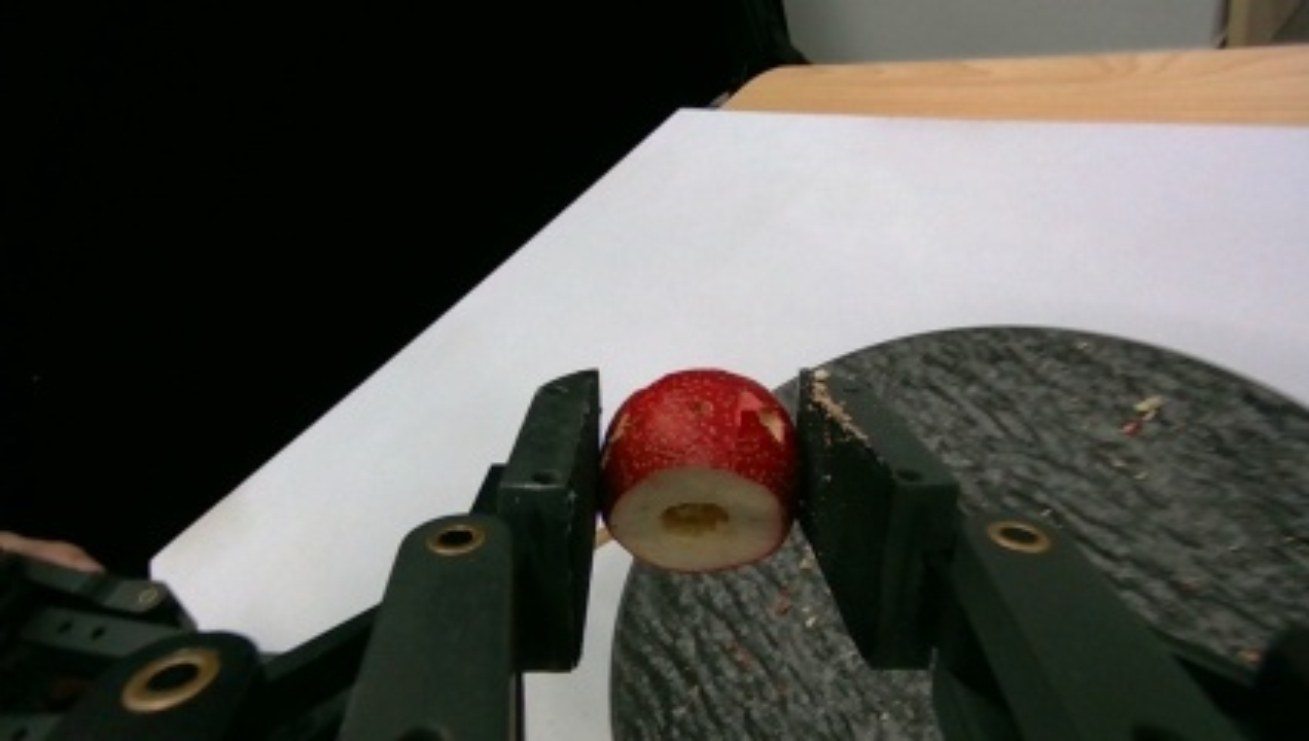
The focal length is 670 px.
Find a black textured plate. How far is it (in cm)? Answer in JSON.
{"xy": [1174, 489], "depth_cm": 18.1}
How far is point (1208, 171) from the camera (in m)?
0.266
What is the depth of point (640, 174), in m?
0.509
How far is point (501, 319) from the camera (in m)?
0.453
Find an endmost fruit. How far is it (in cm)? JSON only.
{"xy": [702, 449], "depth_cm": 9.0}
